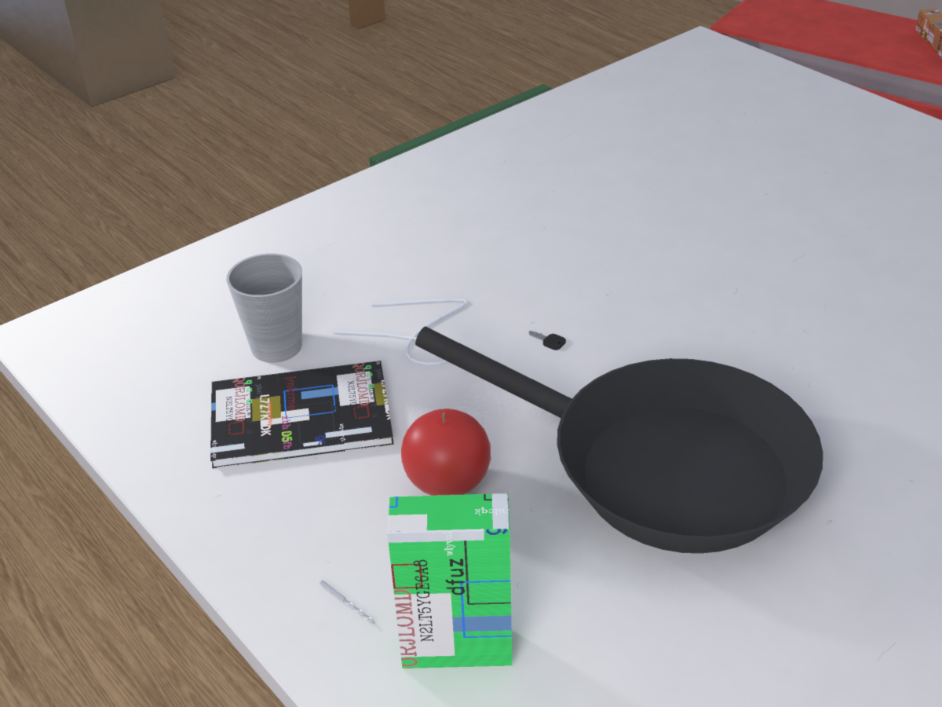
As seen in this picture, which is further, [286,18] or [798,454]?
[286,18]

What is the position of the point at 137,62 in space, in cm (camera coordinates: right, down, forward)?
(-105.8, -92.3, 380.2)

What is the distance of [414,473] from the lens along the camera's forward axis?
1.077m

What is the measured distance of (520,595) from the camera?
3.342 ft

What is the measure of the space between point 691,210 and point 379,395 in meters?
0.507

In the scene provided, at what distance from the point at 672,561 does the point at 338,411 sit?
1.196 feet

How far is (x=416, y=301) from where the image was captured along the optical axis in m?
1.349

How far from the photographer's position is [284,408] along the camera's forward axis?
1.201 metres

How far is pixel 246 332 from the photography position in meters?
1.258

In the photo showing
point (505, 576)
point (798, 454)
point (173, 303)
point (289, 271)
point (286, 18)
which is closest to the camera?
point (505, 576)

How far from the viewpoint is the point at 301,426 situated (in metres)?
1.179

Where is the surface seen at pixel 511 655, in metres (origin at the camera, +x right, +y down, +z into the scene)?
(0.032, 0.240, 0.954)

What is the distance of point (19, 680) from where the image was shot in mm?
2081

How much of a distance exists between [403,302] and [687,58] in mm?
731

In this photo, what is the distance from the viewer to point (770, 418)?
1.150 metres

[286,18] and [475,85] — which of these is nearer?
[475,85]

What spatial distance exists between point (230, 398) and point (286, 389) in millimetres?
57
